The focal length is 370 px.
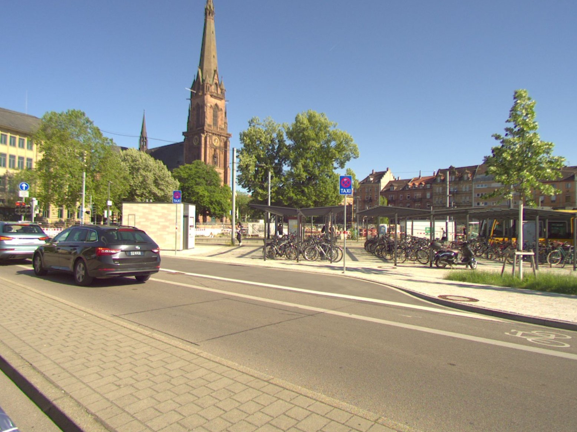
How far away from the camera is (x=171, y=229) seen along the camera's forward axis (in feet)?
71.6

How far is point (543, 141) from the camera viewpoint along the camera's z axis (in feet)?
35.6

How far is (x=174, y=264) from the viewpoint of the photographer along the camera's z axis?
15073mm

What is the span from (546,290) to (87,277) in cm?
1158

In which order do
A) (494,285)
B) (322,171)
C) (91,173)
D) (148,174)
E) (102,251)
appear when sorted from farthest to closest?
(148,174) → (91,173) → (322,171) → (494,285) → (102,251)

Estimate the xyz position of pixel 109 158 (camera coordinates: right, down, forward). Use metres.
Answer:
(-30.52, -9.53, 61.79)

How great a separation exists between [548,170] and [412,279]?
16.3ft

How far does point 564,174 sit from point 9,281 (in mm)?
14955

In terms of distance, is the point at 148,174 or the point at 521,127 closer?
the point at 521,127

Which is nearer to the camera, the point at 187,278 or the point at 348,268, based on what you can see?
the point at 187,278

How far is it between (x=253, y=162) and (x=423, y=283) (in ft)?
167

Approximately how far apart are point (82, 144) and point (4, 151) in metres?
21.9

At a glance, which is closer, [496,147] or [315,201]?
[496,147]

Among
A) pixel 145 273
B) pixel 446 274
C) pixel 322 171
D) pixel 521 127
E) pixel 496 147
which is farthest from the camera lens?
pixel 322 171

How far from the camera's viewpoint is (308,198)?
57.7 m

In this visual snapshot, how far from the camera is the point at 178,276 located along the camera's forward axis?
11.3m

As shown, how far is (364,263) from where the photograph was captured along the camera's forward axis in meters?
17.0

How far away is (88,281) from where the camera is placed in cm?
857

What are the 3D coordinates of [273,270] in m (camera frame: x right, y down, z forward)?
(-0.56, 1.88, 13.20)

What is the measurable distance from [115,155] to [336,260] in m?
58.7

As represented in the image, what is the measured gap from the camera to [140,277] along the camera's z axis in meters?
9.71

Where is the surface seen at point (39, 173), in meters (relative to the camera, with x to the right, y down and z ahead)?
(-41.60, -6.97, 60.16)

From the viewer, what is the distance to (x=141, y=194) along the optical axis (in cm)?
7619
